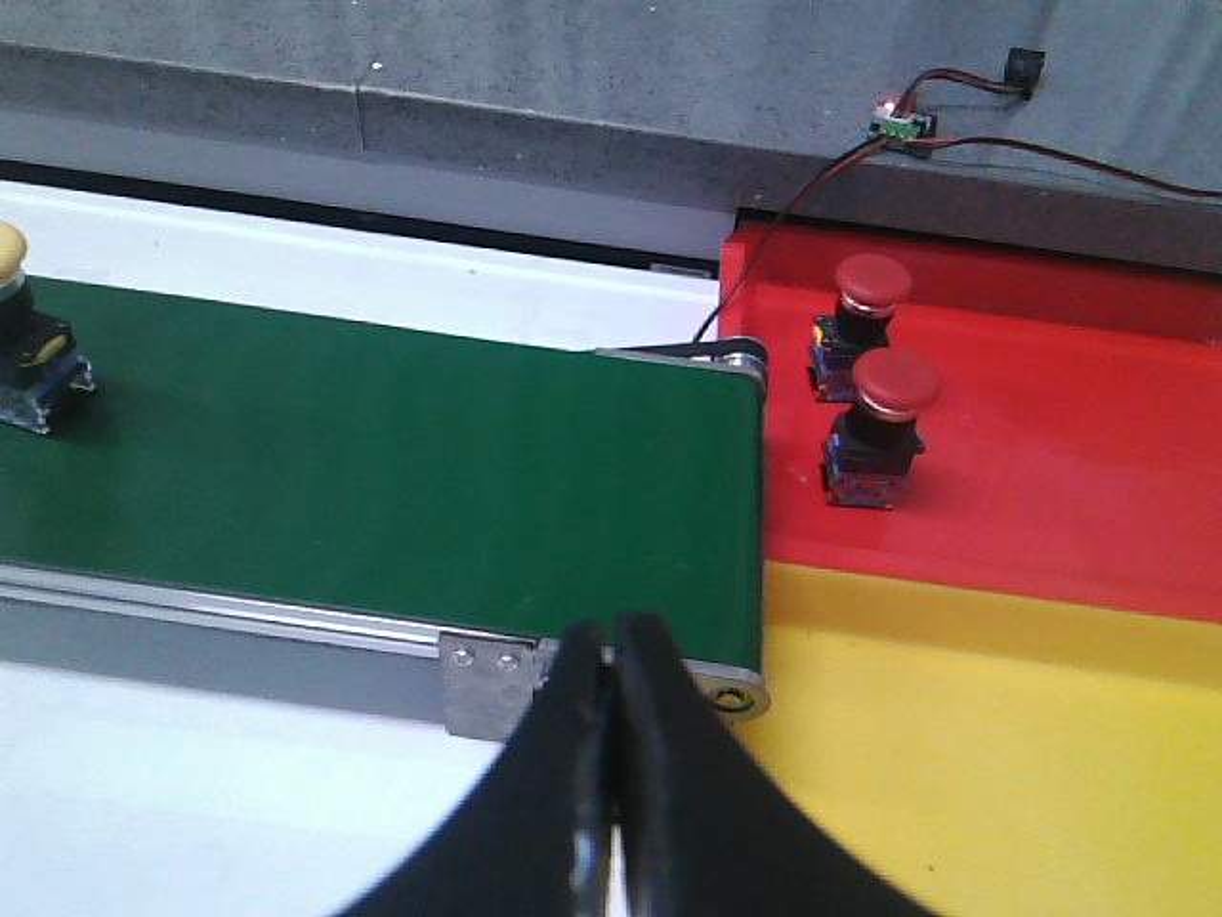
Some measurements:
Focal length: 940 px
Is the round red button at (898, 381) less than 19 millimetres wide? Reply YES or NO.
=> NO
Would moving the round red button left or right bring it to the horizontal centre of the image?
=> left
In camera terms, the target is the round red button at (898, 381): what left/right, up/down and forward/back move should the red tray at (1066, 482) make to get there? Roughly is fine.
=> left by 106 millimetres, up by 48 millimetres, back by 69 millimetres
